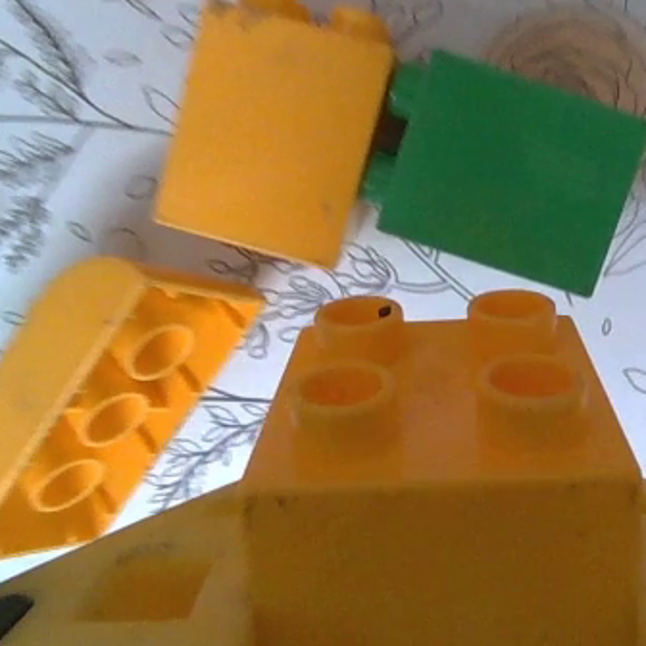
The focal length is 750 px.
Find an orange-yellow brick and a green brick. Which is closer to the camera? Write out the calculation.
Orange-yellow brick: pixel (443, 481), depth ~ 5.9 cm
Green brick: pixel (512, 173), depth ~ 12.4 cm
Comparison: 5.9 < 12.4
Closer to the camera: orange-yellow brick
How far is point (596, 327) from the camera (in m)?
0.159
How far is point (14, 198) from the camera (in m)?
0.156
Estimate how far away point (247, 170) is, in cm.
12.3
